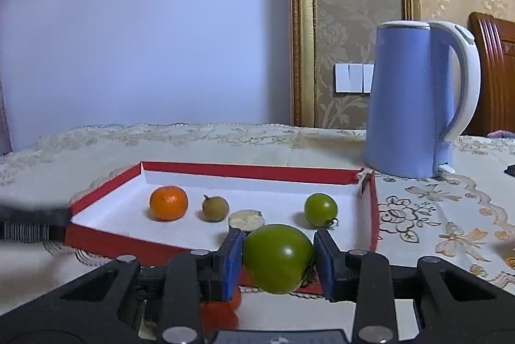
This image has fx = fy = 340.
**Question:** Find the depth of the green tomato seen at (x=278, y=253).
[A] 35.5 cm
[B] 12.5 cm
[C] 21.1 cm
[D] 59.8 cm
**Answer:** [B] 12.5 cm

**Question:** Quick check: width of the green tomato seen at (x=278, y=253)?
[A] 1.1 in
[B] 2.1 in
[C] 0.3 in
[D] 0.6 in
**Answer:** [A] 1.1 in

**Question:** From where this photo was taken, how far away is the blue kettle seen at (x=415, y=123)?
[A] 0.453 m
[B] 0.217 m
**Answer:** [A] 0.453 m

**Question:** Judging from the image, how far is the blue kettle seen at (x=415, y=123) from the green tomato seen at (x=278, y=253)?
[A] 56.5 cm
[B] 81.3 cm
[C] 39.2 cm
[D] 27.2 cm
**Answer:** [C] 39.2 cm

